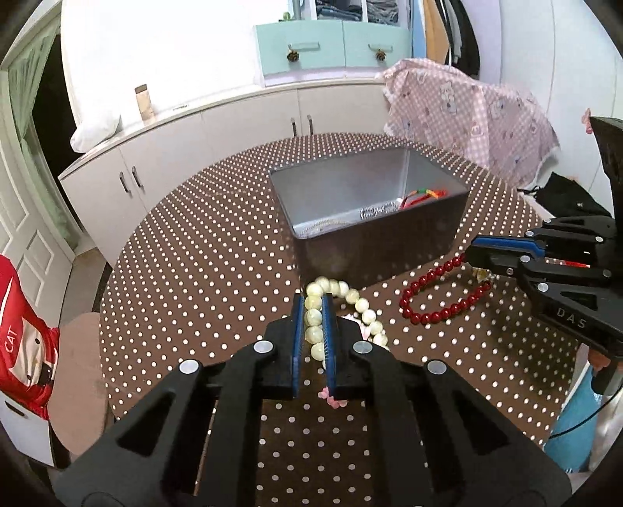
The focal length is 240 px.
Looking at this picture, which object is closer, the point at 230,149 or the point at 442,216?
the point at 442,216

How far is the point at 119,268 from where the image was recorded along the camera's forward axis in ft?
0.703

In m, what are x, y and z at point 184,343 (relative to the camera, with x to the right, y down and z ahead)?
(-0.098, 0.077, 0.153)

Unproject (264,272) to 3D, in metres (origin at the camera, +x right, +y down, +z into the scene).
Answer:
(-0.041, 0.026, 0.200)

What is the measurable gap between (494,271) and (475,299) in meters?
0.040

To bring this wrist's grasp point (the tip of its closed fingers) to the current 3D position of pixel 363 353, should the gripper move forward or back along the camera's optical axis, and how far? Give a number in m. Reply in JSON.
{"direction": "back", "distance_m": 0.060}

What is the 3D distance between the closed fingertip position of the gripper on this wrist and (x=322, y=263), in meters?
0.026

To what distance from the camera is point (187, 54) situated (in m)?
0.836

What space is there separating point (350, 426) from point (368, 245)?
0.112 metres

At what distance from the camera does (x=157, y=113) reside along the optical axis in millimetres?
971

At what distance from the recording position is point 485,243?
0.454ft

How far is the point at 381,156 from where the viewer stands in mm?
215

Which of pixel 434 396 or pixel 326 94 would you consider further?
pixel 326 94

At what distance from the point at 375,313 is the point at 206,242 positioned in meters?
0.179

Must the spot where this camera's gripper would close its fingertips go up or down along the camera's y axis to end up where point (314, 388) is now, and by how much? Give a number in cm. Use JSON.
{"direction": "down", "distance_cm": 5.4}

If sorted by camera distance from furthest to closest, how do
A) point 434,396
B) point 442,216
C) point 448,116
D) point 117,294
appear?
1. point 448,116
2. point 117,294
3. point 442,216
4. point 434,396

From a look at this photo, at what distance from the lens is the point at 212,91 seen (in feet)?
3.373

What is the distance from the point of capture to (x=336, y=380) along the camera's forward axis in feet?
0.203

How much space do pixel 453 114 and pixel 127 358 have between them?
3.308 feet

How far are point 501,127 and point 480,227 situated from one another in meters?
0.763

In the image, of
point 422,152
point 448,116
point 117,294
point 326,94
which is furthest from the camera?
point 326,94

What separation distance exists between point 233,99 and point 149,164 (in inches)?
16.39

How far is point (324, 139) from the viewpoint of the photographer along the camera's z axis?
1.375 ft

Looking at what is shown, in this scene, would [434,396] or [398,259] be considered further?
[398,259]

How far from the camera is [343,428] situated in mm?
106

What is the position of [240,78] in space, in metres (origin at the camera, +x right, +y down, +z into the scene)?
(-0.390, -0.870, 1.031)

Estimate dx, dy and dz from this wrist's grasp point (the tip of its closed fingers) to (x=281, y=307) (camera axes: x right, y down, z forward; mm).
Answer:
(-23, 14, 43)
